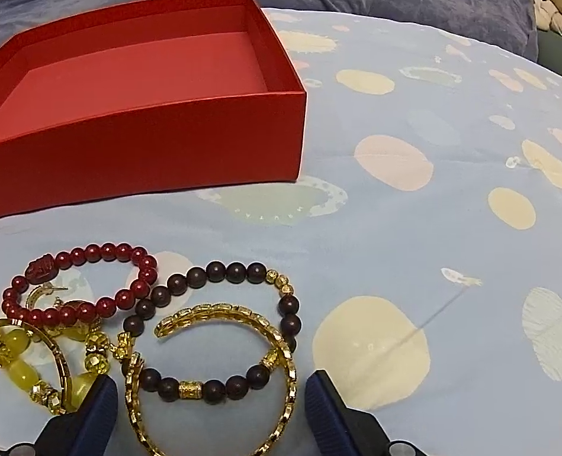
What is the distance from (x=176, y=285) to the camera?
0.137 m

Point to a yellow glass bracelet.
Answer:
(13,359)

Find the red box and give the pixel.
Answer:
[115,128]

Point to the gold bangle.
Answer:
(209, 442)

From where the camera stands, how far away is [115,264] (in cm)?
14.8

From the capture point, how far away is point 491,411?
114mm

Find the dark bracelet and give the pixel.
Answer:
[214, 390]

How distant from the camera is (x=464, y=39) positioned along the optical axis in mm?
426

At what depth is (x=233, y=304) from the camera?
138 millimetres

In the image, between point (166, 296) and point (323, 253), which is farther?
point (323, 253)

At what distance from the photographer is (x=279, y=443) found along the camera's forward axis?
4.11 inches

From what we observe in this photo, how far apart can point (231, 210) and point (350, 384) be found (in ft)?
0.308

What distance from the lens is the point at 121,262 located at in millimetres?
149

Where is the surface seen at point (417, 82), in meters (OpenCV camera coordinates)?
(0.121, -0.128, 0.287)

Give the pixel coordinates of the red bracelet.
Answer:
[79,282]

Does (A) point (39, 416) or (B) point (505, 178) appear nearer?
(A) point (39, 416)

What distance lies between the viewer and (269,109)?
0.150 m

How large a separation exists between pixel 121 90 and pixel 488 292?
0.273 meters

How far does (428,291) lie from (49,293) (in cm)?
16.5

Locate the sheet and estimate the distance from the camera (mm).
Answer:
[446,223], 176 mm

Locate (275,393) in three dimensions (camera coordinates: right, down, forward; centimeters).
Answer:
(-0.1, 5.6, 11.6)

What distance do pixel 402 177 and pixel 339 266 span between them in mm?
76

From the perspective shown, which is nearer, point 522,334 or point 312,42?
point 522,334
